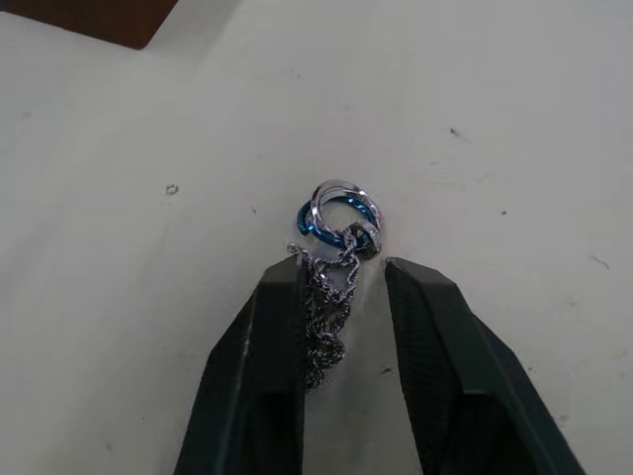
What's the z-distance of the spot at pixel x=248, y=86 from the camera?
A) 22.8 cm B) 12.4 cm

B

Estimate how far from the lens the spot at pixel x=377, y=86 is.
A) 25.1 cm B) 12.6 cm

B

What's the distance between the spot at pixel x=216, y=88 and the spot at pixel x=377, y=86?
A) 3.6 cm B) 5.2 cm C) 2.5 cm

B

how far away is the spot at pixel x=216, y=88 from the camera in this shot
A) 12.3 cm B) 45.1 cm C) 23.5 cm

A

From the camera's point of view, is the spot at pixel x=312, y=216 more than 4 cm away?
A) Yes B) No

A

